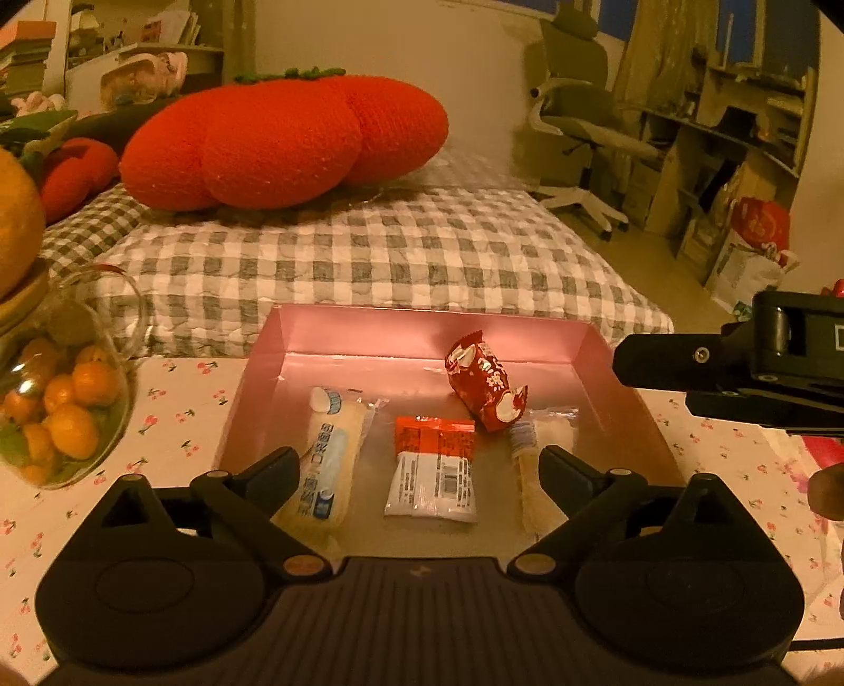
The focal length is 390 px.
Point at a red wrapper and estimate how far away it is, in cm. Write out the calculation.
Position in the image: (486, 388)
Opposite edges: (453, 345), (515, 421)
Span in the image = √((515 − 453)² + (421 − 345)²) = 98 px
Real span ≈ 6.7 cm
Depth = focal length × real span / span in the image = 390 × 6.7 / 98 = 26.7 cm
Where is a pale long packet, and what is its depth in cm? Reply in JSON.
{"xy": [330, 465], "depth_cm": 19.6}
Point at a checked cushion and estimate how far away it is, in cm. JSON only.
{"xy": [422, 254], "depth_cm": 31.7}
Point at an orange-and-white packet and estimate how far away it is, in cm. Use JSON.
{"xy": [434, 470], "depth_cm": 21.4}
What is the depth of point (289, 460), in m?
0.123
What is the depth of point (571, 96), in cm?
141.3
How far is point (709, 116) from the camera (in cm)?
144.3
